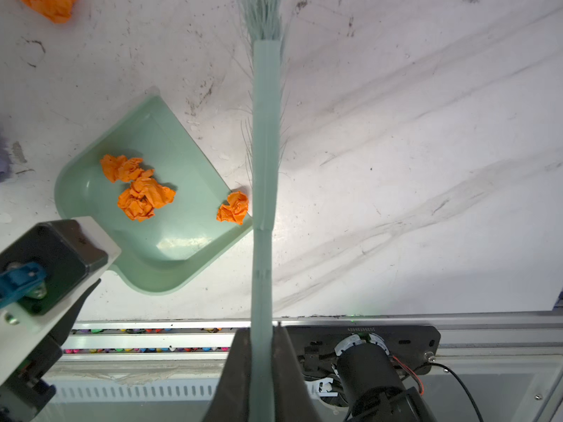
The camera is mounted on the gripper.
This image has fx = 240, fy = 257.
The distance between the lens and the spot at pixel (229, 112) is 0.21m.
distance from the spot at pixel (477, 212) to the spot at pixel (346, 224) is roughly 0.14m
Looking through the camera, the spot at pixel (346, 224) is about 0.26m away.
